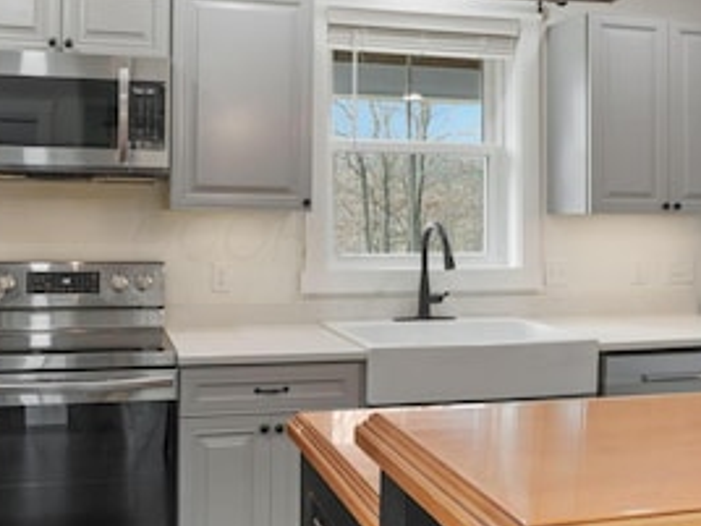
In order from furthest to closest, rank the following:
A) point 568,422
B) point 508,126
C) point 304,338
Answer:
point 508,126 > point 304,338 > point 568,422

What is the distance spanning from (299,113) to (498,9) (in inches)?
45.8

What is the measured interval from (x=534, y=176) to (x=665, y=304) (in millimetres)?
923

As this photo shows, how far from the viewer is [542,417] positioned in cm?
106

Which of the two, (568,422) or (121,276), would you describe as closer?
(568,422)

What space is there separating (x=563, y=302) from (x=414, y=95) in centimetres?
117

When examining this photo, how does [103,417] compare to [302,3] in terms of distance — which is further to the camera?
[302,3]

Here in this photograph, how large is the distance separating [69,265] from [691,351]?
2.39m

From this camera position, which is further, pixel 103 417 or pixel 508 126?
pixel 508 126

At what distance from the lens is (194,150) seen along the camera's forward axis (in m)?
2.95

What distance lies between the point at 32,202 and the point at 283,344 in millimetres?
1142

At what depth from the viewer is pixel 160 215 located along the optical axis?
10.6 feet

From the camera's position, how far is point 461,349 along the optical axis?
9.43 ft

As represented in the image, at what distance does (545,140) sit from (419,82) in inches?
24.9

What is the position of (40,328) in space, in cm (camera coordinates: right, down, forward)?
(-113, 24, 287)

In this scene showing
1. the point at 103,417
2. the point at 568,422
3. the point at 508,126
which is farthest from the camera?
the point at 508,126

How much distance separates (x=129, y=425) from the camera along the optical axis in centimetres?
259

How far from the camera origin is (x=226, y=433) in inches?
106

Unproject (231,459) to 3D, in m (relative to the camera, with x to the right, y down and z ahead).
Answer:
(-0.41, 0.66, 2.71)

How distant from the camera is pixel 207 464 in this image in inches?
106

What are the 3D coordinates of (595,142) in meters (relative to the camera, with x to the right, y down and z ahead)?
(1.01, -0.51, 3.44)

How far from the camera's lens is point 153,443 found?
2617 millimetres

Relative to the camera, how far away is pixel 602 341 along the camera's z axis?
3.11 meters
